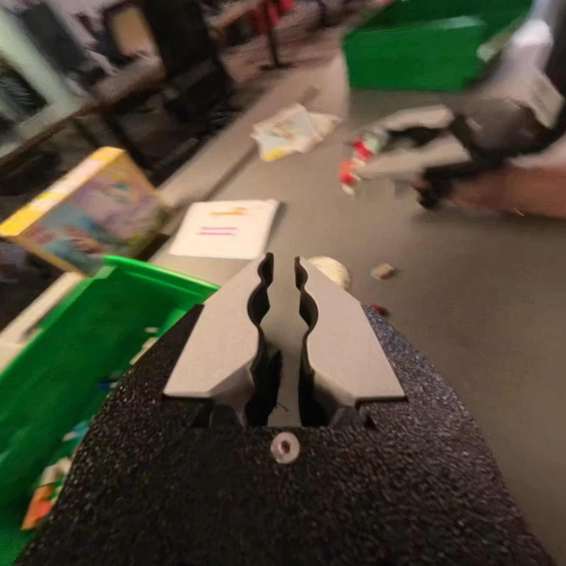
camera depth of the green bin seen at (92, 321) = 28.8 centimetres
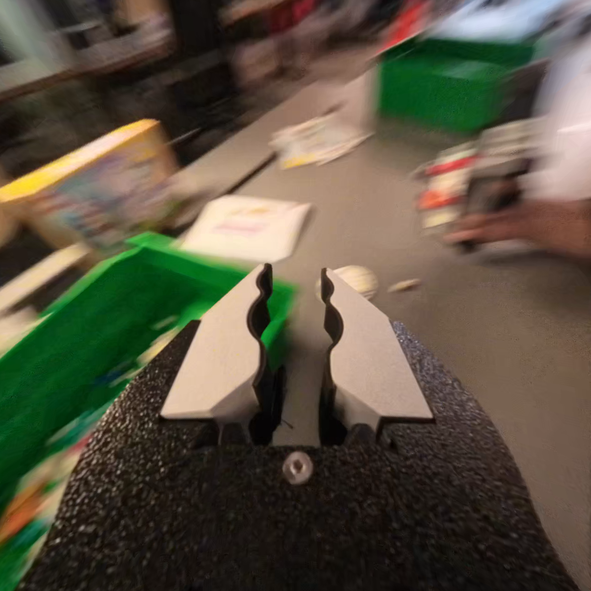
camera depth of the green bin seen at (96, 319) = 27.2 centimetres
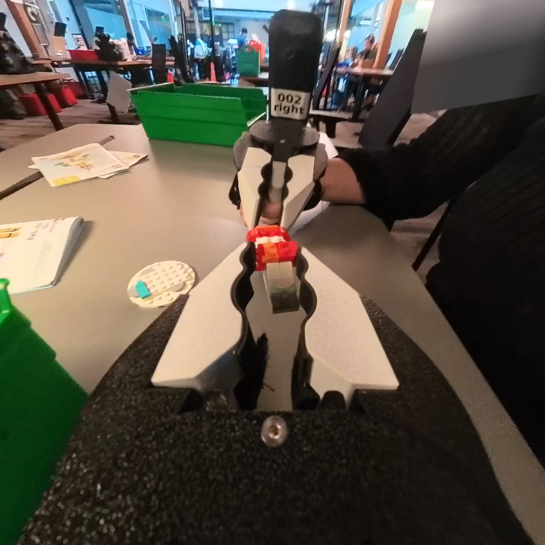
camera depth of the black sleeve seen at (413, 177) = 32.9 centimetres
